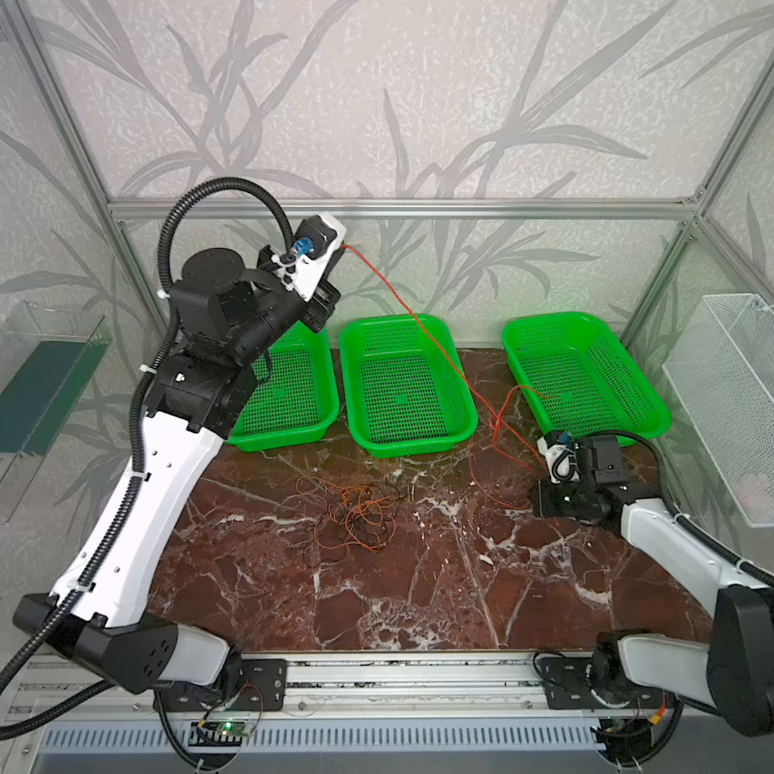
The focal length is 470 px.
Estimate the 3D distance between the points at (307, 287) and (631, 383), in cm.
85.9
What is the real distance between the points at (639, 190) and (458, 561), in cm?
82.3
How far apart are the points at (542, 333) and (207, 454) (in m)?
0.962
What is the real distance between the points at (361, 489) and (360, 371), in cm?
32.2
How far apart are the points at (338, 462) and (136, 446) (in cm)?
62.0
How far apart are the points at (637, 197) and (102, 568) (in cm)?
110.1
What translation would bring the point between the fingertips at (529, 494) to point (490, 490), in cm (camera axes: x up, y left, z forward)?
-0.9, 5.7, 7.4
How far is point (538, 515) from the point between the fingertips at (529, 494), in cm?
10.6
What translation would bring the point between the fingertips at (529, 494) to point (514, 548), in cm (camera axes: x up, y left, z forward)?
-10.3, 3.0, -0.2
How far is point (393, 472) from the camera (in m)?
1.007
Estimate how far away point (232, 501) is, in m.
0.963
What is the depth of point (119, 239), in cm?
99.2
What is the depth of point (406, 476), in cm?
100.4
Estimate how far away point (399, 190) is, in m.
0.964
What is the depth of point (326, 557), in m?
0.893
